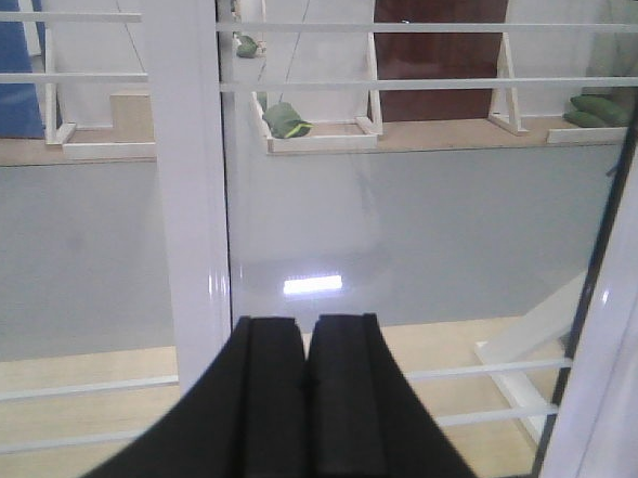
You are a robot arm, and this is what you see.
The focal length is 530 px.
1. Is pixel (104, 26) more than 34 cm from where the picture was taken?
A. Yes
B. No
A
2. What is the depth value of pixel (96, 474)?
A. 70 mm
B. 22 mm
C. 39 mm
A
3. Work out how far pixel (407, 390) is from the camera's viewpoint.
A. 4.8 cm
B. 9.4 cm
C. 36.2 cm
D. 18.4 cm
B
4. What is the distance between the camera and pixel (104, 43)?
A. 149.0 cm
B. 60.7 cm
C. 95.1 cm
B
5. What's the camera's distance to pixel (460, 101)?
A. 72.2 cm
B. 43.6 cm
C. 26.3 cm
A
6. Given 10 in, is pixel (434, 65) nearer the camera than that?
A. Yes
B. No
B
